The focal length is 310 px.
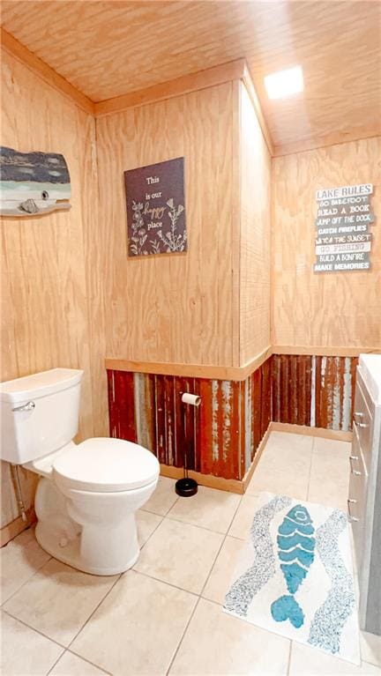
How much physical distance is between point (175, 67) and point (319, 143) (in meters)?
1.27

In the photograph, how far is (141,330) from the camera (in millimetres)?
1973

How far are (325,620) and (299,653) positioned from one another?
0.53 ft

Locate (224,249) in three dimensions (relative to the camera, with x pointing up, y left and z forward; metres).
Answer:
(0.48, -0.19, 1.68)

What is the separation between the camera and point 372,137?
7.18 feet

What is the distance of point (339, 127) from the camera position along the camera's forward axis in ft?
7.17

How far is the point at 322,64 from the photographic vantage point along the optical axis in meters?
1.60

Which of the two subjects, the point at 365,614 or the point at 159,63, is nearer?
the point at 365,614

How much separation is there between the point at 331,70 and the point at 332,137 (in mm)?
682

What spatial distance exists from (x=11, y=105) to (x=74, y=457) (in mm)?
1662

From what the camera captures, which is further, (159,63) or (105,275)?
(105,275)

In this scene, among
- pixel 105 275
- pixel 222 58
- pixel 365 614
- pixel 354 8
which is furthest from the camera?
pixel 105 275

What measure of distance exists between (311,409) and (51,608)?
6.92 feet

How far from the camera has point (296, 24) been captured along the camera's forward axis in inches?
53.6

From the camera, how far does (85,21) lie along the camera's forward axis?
4.39 feet

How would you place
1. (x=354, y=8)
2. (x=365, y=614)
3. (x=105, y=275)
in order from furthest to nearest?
(x=105, y=275), (x=354, y=8), (x=365, y=614)

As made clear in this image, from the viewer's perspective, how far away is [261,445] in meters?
2.30

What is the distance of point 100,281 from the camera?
2023 millimetres

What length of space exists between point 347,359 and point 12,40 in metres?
2.76

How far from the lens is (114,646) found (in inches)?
40.4

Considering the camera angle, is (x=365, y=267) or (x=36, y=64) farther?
(x=365, y=267)

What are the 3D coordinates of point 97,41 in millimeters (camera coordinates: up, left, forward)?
(1395, 438, 1441)

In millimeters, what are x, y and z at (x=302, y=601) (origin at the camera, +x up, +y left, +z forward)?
(-1004, -425, 1165)
